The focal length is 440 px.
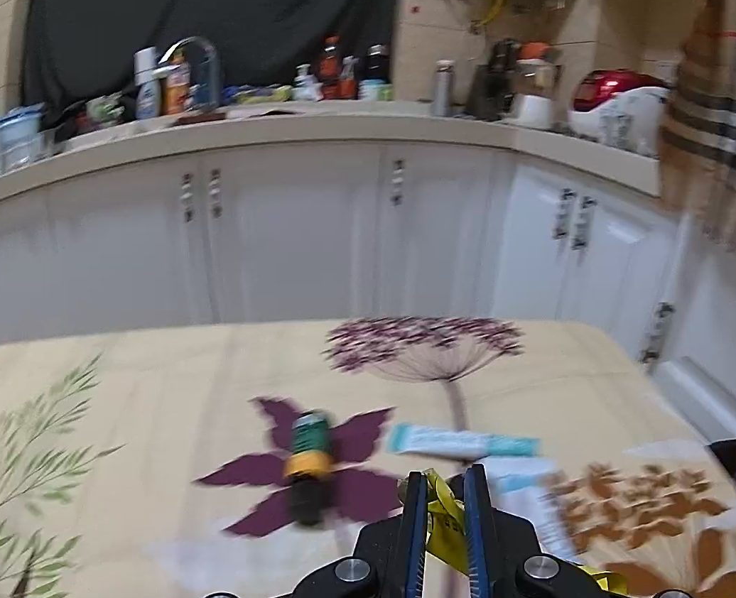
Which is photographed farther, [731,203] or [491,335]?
[731,203]

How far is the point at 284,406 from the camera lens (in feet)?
0.942

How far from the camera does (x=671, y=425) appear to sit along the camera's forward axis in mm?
253

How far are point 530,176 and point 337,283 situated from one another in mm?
564

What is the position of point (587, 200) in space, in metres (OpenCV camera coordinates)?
(0.428, -0.215, 0.787)

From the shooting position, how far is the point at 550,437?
0.253 metres

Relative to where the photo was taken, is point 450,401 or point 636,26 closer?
point 450,401

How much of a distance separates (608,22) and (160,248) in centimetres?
148.6

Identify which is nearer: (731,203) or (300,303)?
(731,203)

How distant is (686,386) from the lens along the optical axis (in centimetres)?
55.5

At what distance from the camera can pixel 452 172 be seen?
107.2cm

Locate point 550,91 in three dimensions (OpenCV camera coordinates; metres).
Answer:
(0.522, -0.666, 1.156)

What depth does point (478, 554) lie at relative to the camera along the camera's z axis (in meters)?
0.075

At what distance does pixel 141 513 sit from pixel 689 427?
375 millimetres

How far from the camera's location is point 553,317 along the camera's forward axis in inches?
37.43

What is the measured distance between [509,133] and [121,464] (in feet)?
3.557

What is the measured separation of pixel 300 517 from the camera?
196 millimetres
